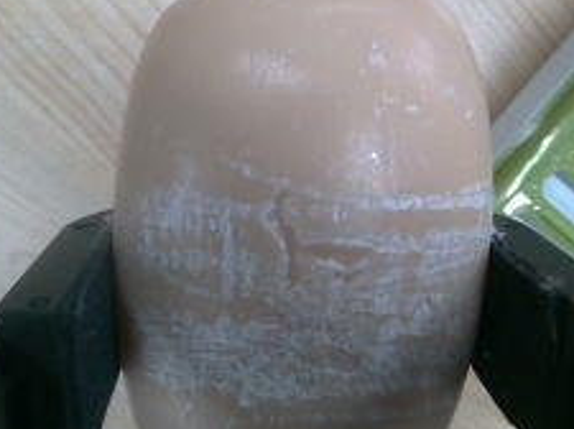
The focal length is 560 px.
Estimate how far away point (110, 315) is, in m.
0.084
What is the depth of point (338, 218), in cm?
6.9
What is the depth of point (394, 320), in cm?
7.4
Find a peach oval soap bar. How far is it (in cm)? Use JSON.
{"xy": [302, 192], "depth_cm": 6.8}
